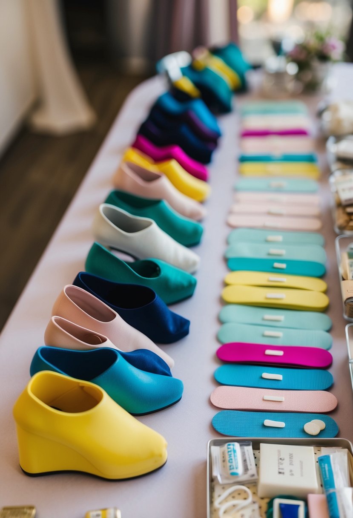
The depth at the white shoe at column 141, row 238 is 5.0 feet.
Measured from the camera, the closer of the navy blue shoe at column 136, row 307 and the teal shoe at column 112, row 378 is the teal shoe.
From the lens, the yellow wedge shoe at column 81, row 431 is about 3.8 feet away.
From where the picture was taken, the blush pink shoe at column 102, row 320 is about 4.5 feet away.
The z-distance from the camera to the surface at column 88, row 208 is 5.8 feet.
